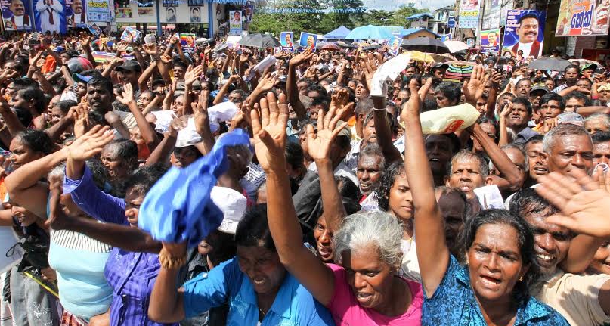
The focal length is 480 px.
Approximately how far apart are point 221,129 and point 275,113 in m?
2.85

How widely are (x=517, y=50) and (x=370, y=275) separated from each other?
1975cm

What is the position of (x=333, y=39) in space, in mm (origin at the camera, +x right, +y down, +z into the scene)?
(2012, -8621, 33815)

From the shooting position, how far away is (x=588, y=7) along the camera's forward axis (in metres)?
12.8

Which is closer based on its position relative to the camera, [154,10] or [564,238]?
[564,238]

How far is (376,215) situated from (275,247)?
0.44 meters

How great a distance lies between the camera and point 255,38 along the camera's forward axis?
14.4 meters

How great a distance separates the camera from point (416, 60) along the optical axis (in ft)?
37.2

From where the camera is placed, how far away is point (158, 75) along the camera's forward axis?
8.31 meters

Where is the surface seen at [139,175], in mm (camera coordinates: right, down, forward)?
(-852, 62, 2497)

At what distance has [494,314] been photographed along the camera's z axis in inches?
72.6

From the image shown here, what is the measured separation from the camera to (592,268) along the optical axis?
2279 mm

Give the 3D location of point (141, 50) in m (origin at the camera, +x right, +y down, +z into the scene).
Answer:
(-3.75, -2.58, 11.13)

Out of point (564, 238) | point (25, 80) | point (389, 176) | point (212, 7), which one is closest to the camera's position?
point (564, 238)

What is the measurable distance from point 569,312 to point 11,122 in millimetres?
4591

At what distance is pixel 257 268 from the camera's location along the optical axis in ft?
6.61

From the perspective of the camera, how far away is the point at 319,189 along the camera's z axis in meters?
2.80

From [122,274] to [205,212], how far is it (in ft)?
2.85

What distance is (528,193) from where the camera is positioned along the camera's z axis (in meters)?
2.38

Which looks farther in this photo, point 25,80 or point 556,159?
point 25,80

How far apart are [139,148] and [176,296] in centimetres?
265

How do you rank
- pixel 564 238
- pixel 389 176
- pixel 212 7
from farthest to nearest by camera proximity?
pixel 212 7 > pixel 389 176 > pixel 564 238
